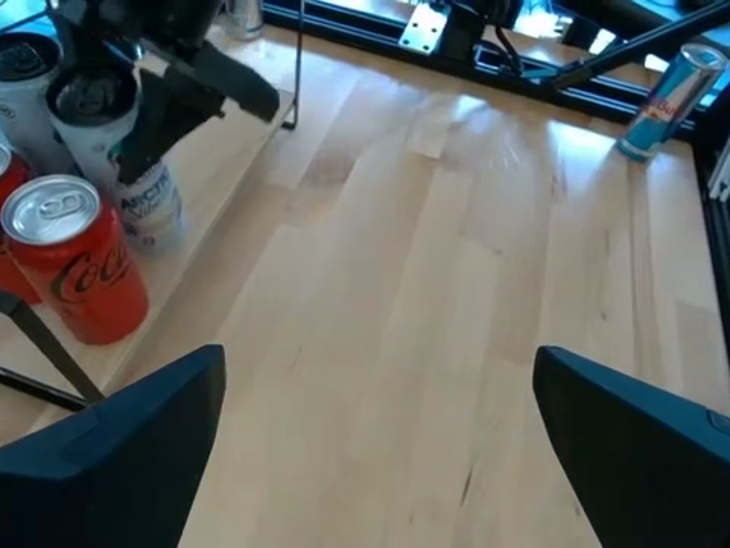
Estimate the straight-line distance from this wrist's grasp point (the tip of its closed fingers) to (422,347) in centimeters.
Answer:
35.2

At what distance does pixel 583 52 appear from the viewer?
81.0cm

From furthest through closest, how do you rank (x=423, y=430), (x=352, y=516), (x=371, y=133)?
1. (x=371, y=133)
2. (x=423, y=430)
3. (x=352, y=516)

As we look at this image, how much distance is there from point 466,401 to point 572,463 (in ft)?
1.142

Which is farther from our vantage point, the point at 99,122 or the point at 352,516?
the point at 352,516

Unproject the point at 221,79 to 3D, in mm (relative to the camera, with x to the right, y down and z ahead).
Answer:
(-82, -110, 274)

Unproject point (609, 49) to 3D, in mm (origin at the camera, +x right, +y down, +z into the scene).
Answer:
(317, -292, 660)

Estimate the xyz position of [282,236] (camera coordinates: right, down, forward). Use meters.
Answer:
(-0.086, -0.038, 0.506)

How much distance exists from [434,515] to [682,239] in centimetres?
44.6

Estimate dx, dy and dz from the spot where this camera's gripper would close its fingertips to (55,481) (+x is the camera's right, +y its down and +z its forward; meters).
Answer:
(-0.036, 0.002, -0.059)

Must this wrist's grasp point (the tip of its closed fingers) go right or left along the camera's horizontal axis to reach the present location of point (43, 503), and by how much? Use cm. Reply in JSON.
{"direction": "left", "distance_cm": 3.6}

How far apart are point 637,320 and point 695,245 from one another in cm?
15.4

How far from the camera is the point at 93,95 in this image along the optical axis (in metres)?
0.296

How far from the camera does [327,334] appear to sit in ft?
1.471

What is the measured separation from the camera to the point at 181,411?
0.081 meters

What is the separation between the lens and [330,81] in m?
0.678

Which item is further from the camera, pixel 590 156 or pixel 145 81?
pixel 590 156

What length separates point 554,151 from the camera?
0.657 metres

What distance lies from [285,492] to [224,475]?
0.048 meters

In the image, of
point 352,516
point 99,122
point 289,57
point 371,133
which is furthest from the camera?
point 289,57

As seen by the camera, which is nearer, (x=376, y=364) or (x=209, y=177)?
(x=376, y=364)

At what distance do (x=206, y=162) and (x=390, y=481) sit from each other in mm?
346

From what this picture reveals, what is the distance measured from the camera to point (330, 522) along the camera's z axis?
0.358 metres

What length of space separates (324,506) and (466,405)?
147mm

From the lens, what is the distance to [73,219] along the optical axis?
278 mm

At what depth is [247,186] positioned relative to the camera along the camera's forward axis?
540mm

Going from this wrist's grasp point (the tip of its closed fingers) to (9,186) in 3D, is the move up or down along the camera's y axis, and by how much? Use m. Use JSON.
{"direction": "up", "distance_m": 0.075}
